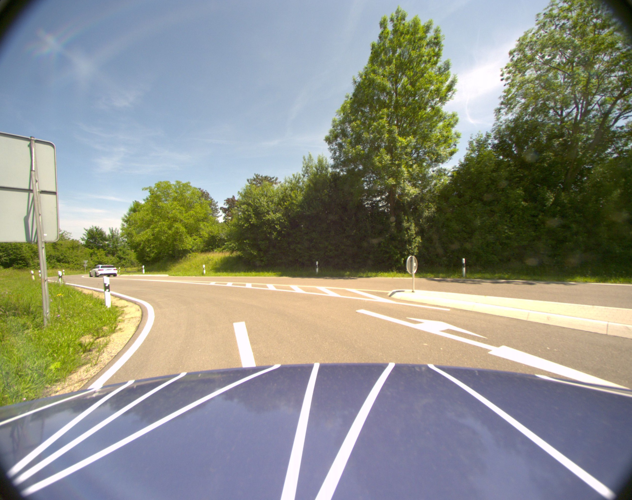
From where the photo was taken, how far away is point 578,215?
11.5 m

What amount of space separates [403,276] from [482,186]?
24.0ft

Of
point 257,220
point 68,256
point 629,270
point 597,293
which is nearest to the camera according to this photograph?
point 597,293

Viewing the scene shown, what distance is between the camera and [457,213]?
1451 cm

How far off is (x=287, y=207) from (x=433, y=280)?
42.7 feet

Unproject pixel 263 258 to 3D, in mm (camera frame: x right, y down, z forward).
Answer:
(-5243, 548, 21527)

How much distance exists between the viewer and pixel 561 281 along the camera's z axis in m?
9.91

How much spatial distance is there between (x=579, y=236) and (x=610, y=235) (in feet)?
3.70

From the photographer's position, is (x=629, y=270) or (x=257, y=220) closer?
(x=629, y=270)

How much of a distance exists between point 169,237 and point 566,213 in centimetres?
3472

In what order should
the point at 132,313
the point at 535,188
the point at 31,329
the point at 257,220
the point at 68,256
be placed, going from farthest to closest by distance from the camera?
1. the point at 68,256
2. the point at 257,220
3. the point at 535,188
4. the point at 132,313
5. the point at 31,329

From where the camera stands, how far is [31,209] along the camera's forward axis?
538cm

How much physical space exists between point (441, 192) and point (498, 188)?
312 cm

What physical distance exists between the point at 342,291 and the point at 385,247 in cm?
862

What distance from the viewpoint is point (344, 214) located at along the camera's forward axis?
18581 mm

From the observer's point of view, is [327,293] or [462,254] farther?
[462,254]

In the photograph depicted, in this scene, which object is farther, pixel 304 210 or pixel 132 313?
pixel 304 210

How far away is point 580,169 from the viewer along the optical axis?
12.0m

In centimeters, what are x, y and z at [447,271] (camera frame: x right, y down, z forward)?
(849, 126, 1449)

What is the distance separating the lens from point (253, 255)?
20893 mm

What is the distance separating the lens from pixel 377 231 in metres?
17.2

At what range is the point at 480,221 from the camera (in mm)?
13826

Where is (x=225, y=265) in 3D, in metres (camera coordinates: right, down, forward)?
(-9.96, 1.46, 24.14)
